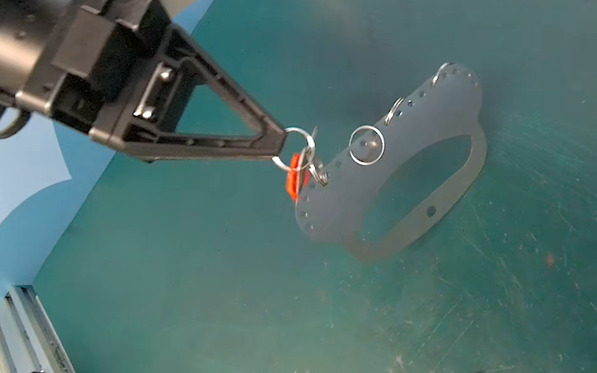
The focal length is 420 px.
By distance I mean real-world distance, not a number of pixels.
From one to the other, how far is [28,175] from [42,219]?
0.066 metres

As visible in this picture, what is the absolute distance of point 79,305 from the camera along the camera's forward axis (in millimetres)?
600

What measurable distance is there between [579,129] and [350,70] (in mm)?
240

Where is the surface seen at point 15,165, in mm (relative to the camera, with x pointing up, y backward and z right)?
(33, -708, -395)

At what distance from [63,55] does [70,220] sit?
0.617 m

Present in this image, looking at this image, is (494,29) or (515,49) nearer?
(515,49)

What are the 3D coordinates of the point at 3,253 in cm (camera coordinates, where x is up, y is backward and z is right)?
(-8.7, -73.1, -41.7)

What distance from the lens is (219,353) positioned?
1.302 ft

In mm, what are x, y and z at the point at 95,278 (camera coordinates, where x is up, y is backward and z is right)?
(-104, -604, -244)

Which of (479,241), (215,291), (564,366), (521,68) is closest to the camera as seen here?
(564,366)

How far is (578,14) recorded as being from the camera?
27.9cm

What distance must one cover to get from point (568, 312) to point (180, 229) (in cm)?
41.2

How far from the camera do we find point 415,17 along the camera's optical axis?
401 mm

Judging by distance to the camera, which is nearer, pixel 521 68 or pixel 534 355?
pixel 534 355

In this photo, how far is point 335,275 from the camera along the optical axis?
343 millimetres

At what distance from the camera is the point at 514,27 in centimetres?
31.5

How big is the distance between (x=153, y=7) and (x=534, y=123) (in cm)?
24.5

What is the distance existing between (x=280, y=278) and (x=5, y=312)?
53.0 cm

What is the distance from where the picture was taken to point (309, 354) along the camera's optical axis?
13.02 inches

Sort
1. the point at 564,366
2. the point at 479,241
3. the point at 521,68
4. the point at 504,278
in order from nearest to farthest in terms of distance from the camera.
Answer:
the point at 564,366, the point at 504,278, the point at 479,241, the point at 521,68

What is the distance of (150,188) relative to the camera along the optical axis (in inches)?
23.96

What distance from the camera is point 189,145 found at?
0.233 meters

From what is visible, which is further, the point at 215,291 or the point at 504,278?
the point at 215,291
